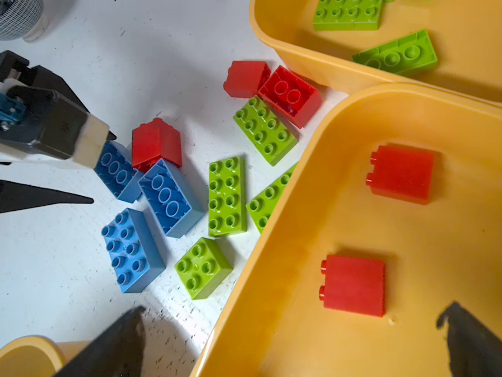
Query: How wide does the hand have to open to take the red lego @ [353, 290]?
Result: 3.8 cm
Query: Say how far the square green brick @ [203, 268] is from the small red studded plastic brick @ [287, 92].
Result: 15.2 cm
Query: Work out how far the small red studded plastic brick @ [287, 92] is from the camera's viewpoint.
Result: 27.1 cm
Query: For my depth test, please say which of the red lego @ [353, 290] and the square green brick @ [203, 268] is the farther object.
Result: the square green brick
